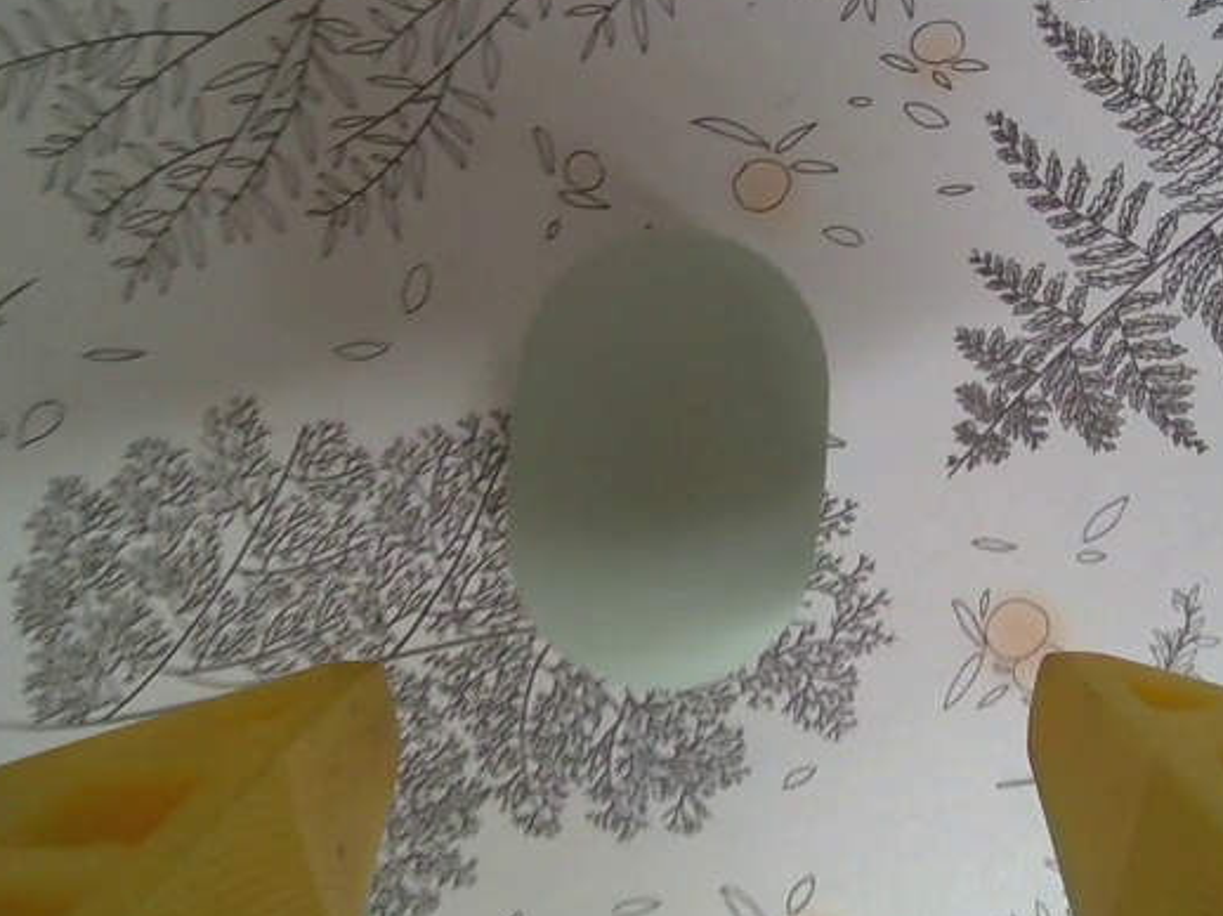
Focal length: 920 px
true width of the mint-green case	4.1 cm.
the mint-green case overall length	6.0 cm.
